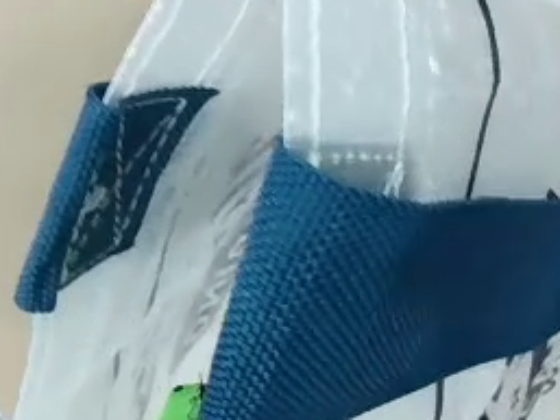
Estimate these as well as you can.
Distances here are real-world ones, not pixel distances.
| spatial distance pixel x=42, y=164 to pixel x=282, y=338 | 16.5 inches |
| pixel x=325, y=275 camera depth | 3.8 inches |
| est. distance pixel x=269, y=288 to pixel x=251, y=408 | 0.7 inches |
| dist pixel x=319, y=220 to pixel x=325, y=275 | 0.3 inches |
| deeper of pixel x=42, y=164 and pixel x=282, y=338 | pixel x=42, y=164 |
